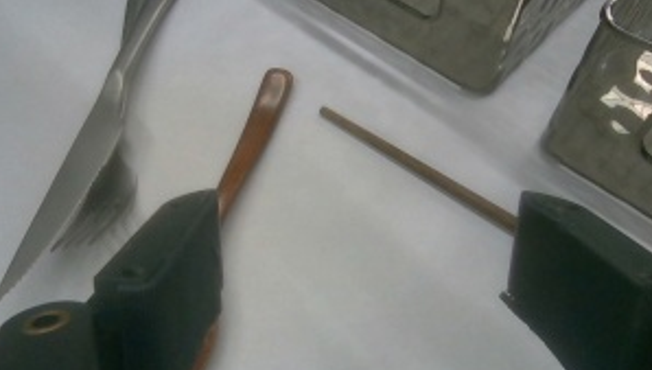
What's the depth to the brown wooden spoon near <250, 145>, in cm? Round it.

The brown wooden spoon near <250, 145> sits about 23 centimeters away.

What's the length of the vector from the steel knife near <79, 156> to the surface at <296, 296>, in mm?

Around 121 millimeters.

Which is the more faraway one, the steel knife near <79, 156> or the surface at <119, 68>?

The surface at <119, 68> is further away.

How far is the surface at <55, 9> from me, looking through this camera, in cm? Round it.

30 centimeters from the camera.

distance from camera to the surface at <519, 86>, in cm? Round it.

About 25 centimeters.

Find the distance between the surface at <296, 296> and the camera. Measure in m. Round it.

That's 0.20 meters.

